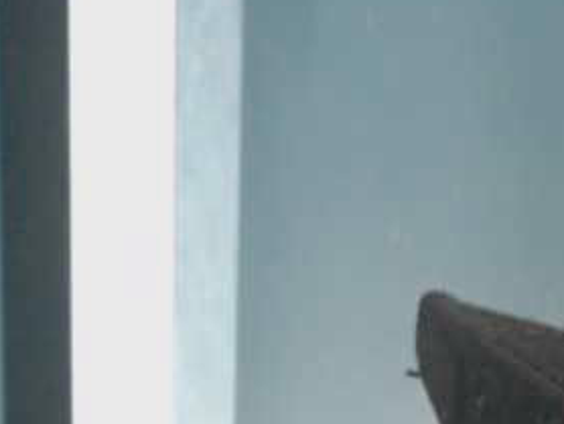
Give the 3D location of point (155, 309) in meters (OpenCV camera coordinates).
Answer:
(-0.022, 0.017, 0.226)

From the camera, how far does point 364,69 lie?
9.10 inches

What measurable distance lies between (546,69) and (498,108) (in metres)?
0.011

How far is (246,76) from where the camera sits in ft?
0.753

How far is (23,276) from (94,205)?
20 millimetres

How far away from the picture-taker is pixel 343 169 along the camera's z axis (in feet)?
0.767

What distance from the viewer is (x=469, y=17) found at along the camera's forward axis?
23.2cm

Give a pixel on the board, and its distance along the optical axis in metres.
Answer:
(122, 185), 0.223 metres

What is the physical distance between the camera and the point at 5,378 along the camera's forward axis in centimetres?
23.2

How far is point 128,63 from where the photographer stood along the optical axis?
22.1 centimetres

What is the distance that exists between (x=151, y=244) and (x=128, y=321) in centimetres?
1.4

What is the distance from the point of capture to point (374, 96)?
232 mm

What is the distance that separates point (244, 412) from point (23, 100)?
7.0 cm

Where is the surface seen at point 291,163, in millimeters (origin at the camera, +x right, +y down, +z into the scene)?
(2, -9, 233)

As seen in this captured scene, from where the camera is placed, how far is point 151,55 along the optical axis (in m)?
0.221
